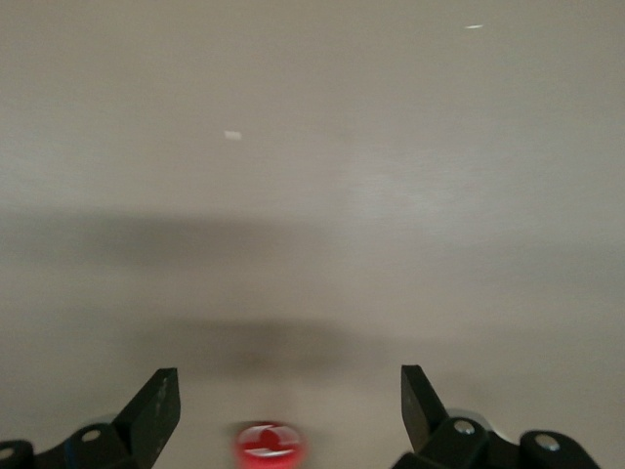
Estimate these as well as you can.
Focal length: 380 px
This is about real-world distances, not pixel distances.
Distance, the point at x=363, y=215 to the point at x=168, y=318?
13.9 centimeters
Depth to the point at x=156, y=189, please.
23.2 centimeters
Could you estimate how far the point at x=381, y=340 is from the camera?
24.7 centimeters
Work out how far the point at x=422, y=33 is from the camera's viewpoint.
23.8 centimeters
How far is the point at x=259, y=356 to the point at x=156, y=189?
12.3 centimeters
